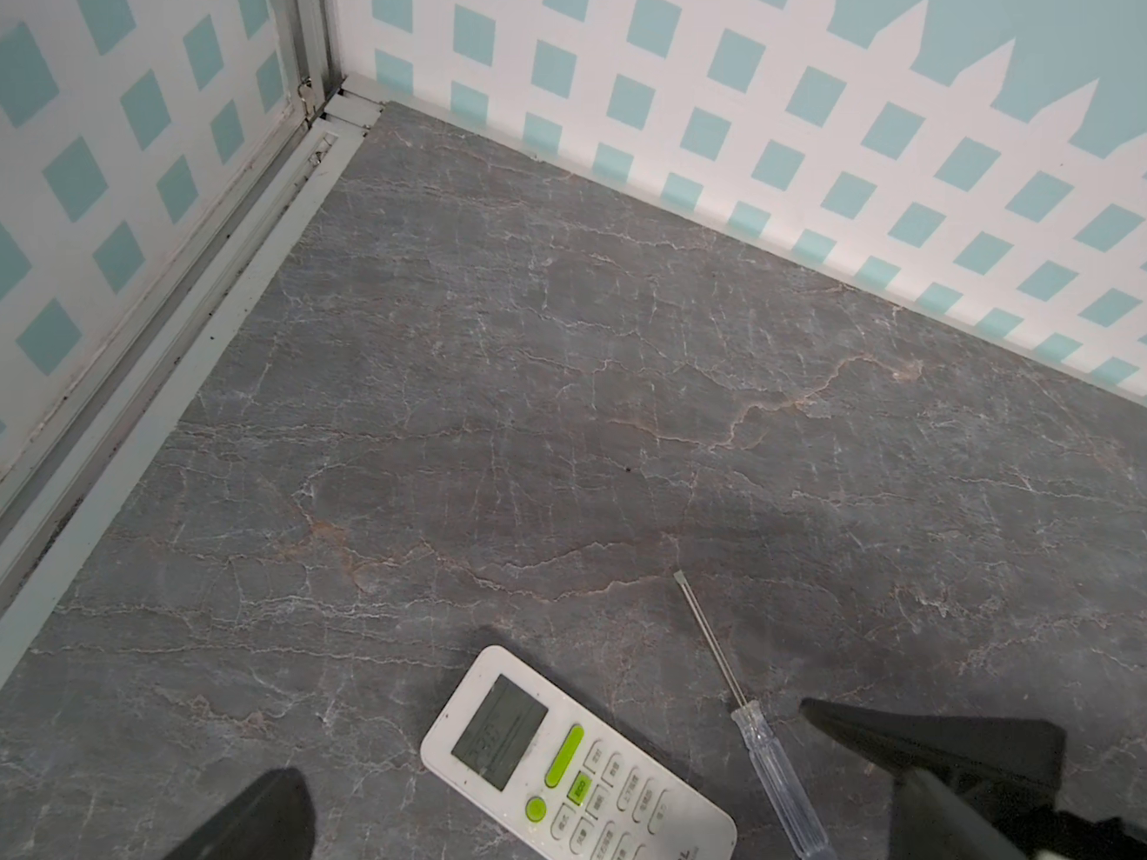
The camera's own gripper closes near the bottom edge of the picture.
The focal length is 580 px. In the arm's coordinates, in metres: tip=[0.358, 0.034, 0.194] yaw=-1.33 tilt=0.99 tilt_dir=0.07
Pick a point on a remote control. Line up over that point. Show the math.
Remote control: pixel (520, 748)
Where the gripper would land: (482, 816)
Offset right in the picture ≈ 0.014 m
Offset up in the picture ≈ 0.024 m
Picture right, in the arm's axes = (cos(yaw), sin(yaw)) = (cos(-1.33), sin(-1.33)) = (0.238, -0.971)
Picture up, in the arm's axes = (-sin(yaw), cos(yaw)) = (0.971, 0.238)
Move = offset right × picture right + offset up × picture up = 0.014 × (0.238, -0.971) + 0.024 × (0.971, 0.238) = (0.027, -0.008) m
Goal = tip + move = (0.358, 0.034) + (0.027, -0.008) = (0.385, 0.026) m
Distance to move = √(0.027² + (-0.008)²) = 0.028 m
Already lined up (within 0.02 m)? 0.028 ≥ 0.02, so no
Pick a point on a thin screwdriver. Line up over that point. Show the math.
Thin screwdriver: pixel (798, 821)
Where the gripper would land: (482, 816)
Offset right in the picture ≈ 0.154 m
Offset up in the picture ≈ -0.004 m
Picture right, in the arm's axes = (cos(yaw), sin(yaw)) = (cos(-1.33), sin(-1.33)) = (0.238, -0.971)
Picture up, in the arm's axes = (-sin(yaw), cos(yaw)) = (0.971, 0.238)
Move = offset right × picture right + offset up × picture up = 0.154 × (0.238, -0.971) + (-0.004) × (0.971, 0.238) = (0.033, -0.150) m
Goal = tip + move = (0.358, 0.034) + (0.033, -0.150) = (0.391, -0.116) m
Distance to move = √(0.033² + (-0.150)²) = 0.154 m
Already lined up (within 0.02 m)? 0.154 ≥ 0.02, so no
